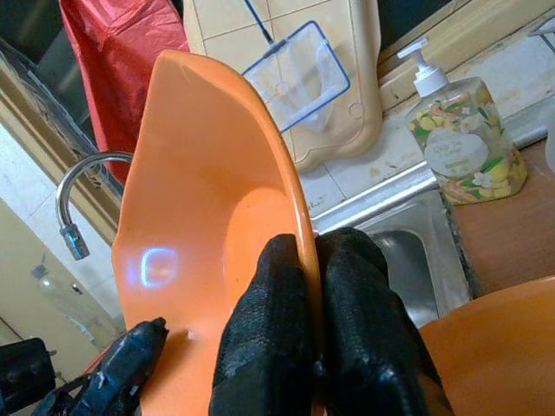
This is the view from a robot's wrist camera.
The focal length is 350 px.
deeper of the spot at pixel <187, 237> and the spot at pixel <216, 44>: spot at pixel <216, 44>
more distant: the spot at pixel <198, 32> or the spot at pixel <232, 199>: spot at pixel <198, 32>
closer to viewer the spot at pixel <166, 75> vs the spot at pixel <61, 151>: spot at pixel <166, 75>
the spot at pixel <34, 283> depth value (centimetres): 80.5
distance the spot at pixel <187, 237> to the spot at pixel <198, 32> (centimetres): 40.2
